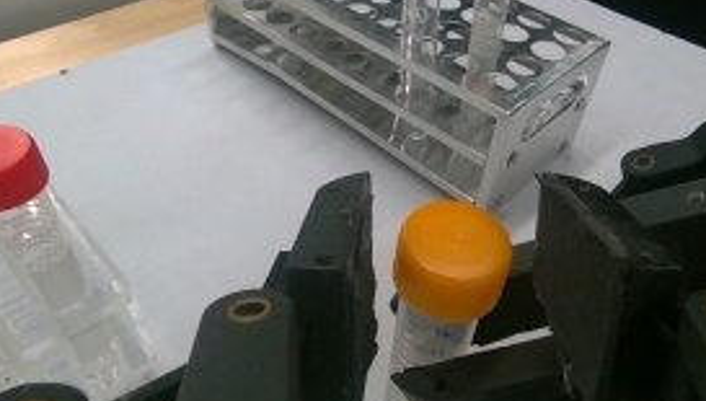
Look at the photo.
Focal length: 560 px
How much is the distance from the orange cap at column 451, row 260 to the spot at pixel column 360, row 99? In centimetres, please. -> 26.0
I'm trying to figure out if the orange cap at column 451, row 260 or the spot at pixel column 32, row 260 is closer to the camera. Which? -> orange cap at column 451, row 260
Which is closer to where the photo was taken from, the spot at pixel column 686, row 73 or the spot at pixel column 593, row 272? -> spot at pixel column 593, row 272
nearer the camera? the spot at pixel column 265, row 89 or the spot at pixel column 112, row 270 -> spot at pixel column 112, row 270
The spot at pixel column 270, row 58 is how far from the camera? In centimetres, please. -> 37.7
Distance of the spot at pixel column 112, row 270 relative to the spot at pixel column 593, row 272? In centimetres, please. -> 15.3
